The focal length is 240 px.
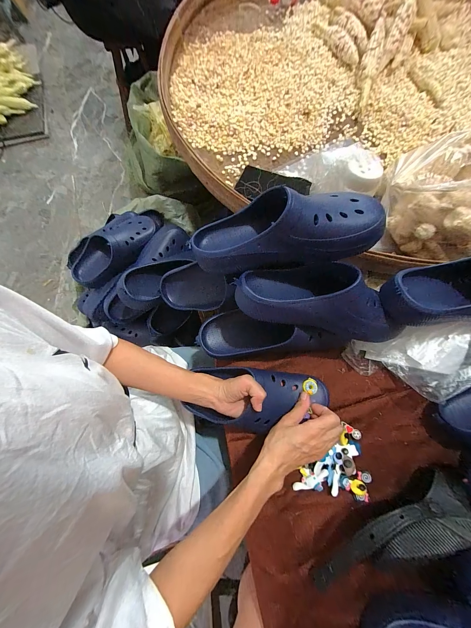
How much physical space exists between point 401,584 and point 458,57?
1.226 metres

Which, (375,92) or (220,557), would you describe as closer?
(220,557)

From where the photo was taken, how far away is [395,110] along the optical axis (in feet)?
2.033

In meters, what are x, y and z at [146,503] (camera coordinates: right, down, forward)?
(-0.149, 0.315, 0.391)

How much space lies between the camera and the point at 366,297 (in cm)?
34.1

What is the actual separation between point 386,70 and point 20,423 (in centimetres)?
107.1

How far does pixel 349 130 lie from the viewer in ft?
2.048

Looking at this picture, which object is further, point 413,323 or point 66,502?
point 413,323

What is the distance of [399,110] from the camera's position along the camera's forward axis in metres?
0.618

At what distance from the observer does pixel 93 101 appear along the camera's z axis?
6.376 feet

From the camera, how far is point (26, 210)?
1.477 meters

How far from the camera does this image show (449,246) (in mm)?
427

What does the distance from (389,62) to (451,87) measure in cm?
17.7

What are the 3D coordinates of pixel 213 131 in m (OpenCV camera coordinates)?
(-0.058, -0.472, 0.609)

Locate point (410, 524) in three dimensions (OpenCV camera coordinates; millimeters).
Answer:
(243, 294, 328)

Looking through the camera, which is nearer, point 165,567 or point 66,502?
point 66,502

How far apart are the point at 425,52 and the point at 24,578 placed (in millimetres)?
1291

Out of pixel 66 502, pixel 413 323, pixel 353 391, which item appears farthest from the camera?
pixel 353 391

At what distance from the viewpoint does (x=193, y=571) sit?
0.281 m

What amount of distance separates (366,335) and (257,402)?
0.698 feet

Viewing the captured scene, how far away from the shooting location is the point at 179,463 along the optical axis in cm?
47.0

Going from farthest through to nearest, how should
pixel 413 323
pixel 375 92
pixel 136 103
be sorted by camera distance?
pixel 136 103, pixel 375 92, pixel 413 323

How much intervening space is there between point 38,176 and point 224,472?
2088mm
